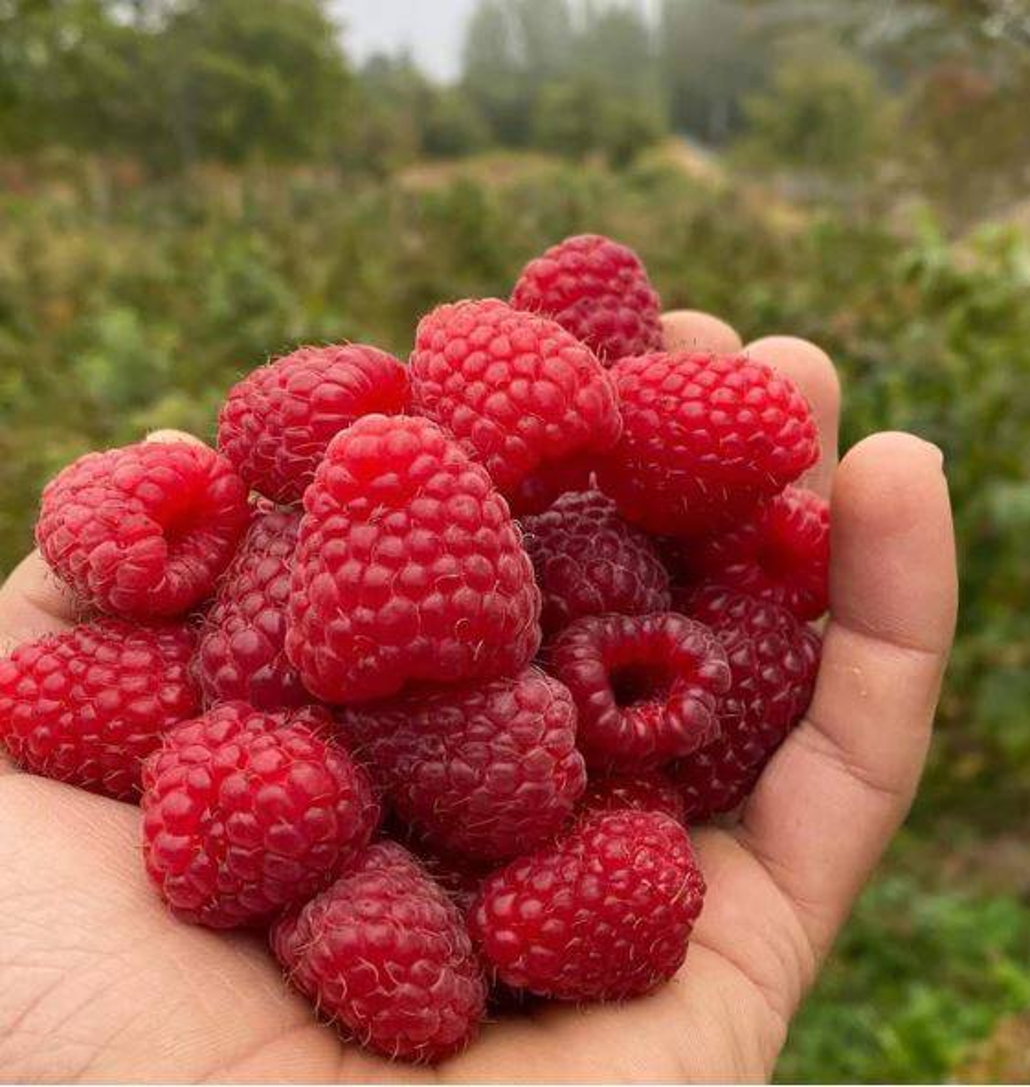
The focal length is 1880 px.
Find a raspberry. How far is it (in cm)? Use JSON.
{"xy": [404, 566], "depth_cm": 17.0}
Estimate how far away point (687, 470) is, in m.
0.198
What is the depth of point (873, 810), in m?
0.214
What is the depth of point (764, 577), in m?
0.217
